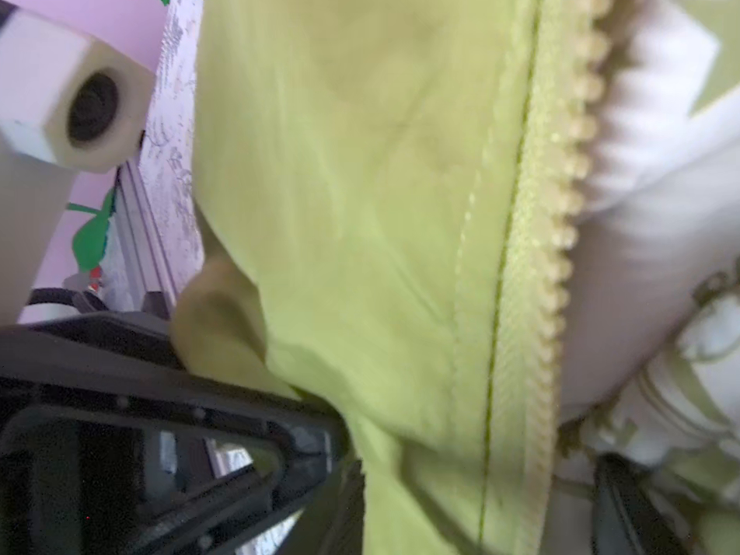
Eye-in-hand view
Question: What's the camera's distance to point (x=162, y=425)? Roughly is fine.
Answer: roughly 131 millimeters

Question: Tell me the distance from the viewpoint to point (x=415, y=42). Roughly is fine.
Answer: roughly 70 millimeters

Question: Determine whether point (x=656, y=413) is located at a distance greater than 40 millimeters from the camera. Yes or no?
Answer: yes

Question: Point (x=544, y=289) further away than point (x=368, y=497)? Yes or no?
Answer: no

